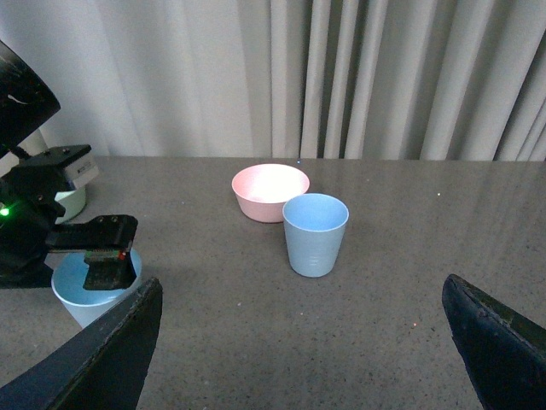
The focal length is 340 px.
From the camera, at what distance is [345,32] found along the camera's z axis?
0.551 meters

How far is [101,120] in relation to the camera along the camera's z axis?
0.686 m

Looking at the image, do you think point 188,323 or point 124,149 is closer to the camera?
point 188,323

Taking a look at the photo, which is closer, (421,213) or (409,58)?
(421,213)

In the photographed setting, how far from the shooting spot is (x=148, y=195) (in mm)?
585

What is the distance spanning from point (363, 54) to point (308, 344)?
1.564 feet

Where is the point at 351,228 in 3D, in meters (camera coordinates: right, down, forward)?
(0.116, 0.029, 0.501)

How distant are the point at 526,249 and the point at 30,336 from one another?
61.4cm

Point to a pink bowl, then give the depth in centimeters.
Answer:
(270, 192), 57.5 centimeters

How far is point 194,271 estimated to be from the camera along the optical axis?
1.403 feet

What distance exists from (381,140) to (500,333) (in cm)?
65.9

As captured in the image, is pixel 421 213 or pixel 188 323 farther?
pixel 421 213

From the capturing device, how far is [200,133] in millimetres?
693

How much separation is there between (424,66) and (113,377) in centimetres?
67.4

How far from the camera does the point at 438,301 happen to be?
1.262 feet

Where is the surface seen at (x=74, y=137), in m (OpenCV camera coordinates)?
(-0.422, -0.151, 0.716)

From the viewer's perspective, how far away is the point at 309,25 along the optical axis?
1.852 feet

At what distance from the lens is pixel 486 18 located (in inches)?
20.77
